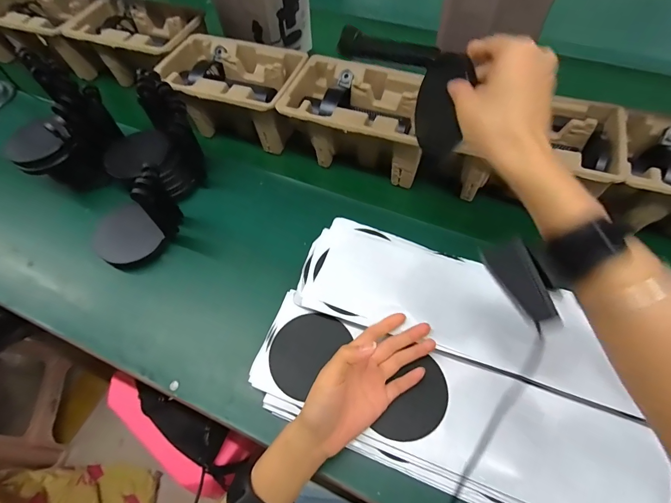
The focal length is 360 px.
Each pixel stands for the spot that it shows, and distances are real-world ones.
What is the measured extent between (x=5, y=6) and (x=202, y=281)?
68.5cm

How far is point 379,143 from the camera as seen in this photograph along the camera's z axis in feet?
1.795

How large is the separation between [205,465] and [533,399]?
1.690ft

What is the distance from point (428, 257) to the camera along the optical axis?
43.6cm

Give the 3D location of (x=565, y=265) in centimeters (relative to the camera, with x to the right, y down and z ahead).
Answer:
(16.6, 1.0, 25.7)

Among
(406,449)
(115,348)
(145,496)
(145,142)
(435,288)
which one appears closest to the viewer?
(406,449)

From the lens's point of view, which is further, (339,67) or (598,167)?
(339,67)

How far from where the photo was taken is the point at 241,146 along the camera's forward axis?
64.8 cm

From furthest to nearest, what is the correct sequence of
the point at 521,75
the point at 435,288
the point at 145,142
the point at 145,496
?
the point at 145,496
the point at 145,142
the point at 435,288
the point at 521,75

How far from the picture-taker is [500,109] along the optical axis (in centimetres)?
26.1

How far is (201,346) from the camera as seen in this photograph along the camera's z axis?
541 mm

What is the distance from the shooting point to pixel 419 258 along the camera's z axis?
437 mm

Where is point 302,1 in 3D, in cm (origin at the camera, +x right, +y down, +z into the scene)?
(-6.3, -48.0, 68.3)

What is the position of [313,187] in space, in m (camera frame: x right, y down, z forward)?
(-0.036, -0.106, 0.587)

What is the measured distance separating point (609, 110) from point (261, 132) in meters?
0.498

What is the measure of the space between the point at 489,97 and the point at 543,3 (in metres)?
0.357

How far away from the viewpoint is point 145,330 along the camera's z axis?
1.671 ft

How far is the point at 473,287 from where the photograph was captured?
1.358ft

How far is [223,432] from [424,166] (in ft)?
1.837

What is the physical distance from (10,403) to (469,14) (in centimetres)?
157.4

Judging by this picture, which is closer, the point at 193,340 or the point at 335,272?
the point at 335,272

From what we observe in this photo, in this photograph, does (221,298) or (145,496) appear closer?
(221,298)

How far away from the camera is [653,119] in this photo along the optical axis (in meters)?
0.472
